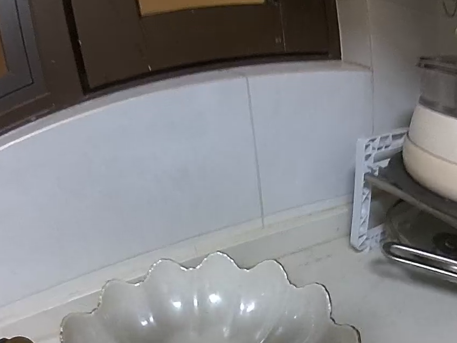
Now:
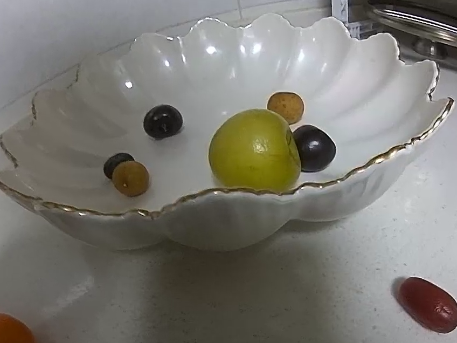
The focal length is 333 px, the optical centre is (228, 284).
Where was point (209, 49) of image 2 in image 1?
[212, 297]
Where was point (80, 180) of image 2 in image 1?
out of view
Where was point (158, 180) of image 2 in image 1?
out of view
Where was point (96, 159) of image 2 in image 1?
out of view
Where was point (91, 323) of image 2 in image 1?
out of view
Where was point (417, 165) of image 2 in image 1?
out of view
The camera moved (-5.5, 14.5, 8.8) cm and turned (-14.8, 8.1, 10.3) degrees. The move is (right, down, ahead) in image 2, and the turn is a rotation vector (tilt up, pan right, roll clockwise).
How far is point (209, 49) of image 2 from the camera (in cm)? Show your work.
Match in image 1: (212, 297)
Lens distortion: too large to triangulate
Estimated depth ≈ 25.5 cm
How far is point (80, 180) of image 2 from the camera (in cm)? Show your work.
Match in image 1: out of view, so can't triangulate
Estimated depth ≈ 19.8 cm
